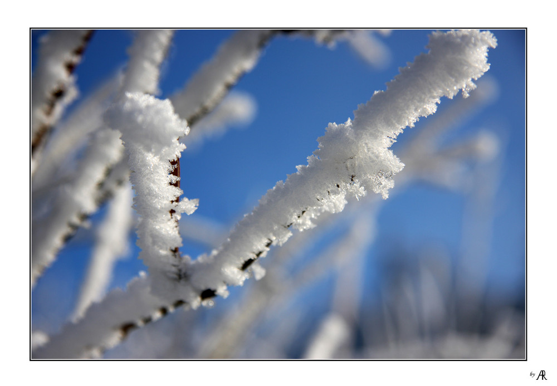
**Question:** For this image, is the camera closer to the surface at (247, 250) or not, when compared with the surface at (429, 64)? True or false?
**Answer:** False.

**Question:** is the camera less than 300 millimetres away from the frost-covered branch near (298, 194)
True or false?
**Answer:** True.

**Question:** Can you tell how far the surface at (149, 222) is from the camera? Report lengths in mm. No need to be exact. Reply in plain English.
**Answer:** Around 130 millimetres.

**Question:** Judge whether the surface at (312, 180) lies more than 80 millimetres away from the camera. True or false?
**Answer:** True.

